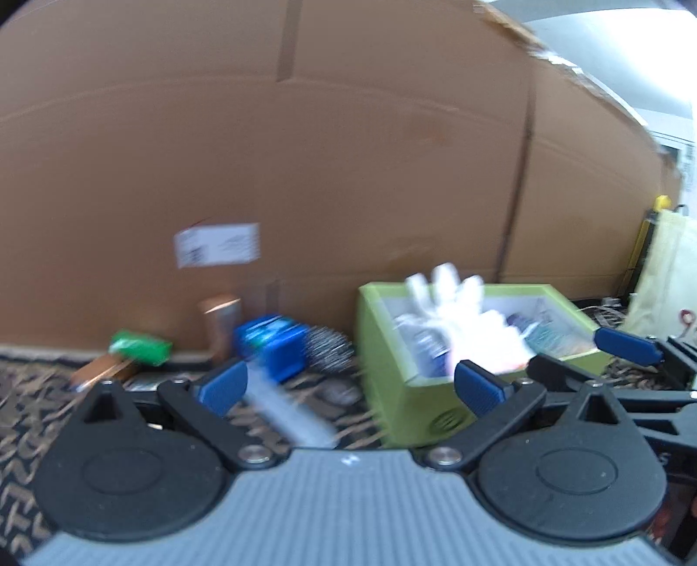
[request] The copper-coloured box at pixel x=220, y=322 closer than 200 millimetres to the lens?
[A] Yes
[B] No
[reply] B
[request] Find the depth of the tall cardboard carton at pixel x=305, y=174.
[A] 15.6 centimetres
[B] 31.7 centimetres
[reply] B
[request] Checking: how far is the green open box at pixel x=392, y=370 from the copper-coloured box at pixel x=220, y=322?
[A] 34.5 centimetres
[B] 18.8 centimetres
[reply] B
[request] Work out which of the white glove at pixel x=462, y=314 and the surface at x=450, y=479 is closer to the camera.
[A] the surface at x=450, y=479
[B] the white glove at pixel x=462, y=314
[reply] A
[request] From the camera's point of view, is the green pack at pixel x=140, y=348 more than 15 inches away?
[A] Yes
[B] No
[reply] B
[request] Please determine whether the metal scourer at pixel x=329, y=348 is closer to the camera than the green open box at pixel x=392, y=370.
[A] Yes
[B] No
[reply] B
